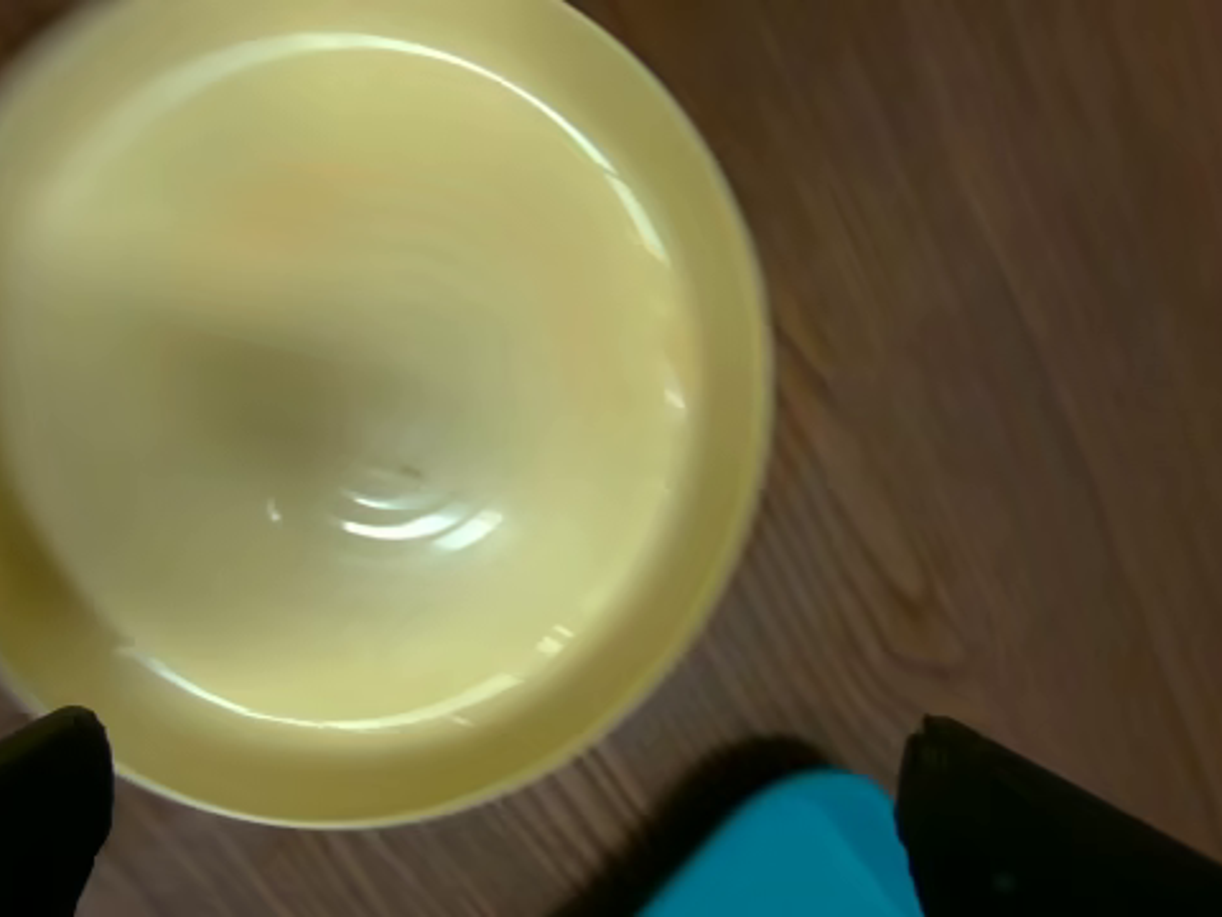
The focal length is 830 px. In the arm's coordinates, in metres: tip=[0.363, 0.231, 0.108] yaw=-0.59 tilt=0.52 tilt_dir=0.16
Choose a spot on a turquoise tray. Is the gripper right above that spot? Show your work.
Turquoise tray: pixel (782, 854)
Going straight down, the gripper lands at: (318, 551)
Error right in the picture ≈ 0.148 m
Error up in the picture ≈ -0.111 m
Picture right, in the arm's axes = (cos(yaw), sin(yaw)) = (cos(-0.59), sin(-0.59)) = (0.831, -0.556)
Picture up, in the arm's axes = (-sin(yaw), cos(yaw)) = (0.556, 0.831)
Move = error right · picture right + error up · picture up = 0.148 · (0.831, -0.556) + (-0.111) · (0.556, 0.831) = (0.061, -0.175) m
Goal = tip + move = (0.363, 0.231) + (0.061, -0.175) = (0.424, 0.056) m
Distance to move = √(0.061² + (-0.175)²) = 0.185 m
Lined up (within 0.02 m)? 0.185 ≥ 0.02, so no
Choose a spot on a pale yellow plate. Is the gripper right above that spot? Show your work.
Pale yellow plate: pixel (334, 383)
Going straight down, the gripper lands at: (318, 551)
Error right in the picture ≈ 0.004 m
Error up in the picture ≈ 0.040 m
Picture right, in the arm's axes = (cos(yaw), sin(yaw)) = (cos(-0.59), sin(-0.59)) = (0.831, -0.556)
Picture up, in the arm's axes = (-sin(yaw), cos(yaw)) = (0.556, 0.831)
Move = error right · picture right + error up · picture up = 0.004 · (0.831, -0.556) + 0.040 · (0.556, 0.831) = (0.026, 0.031) m
Goal = tip + move = (0.363, 0.231) + (0.026, 0.031) = (0.389, 0.262) m
Distance to move = √(0.026² + 0.031²) = 0.040 m
Lined up (within 0.02 m)? 0.040 ≥ 0.02, so no
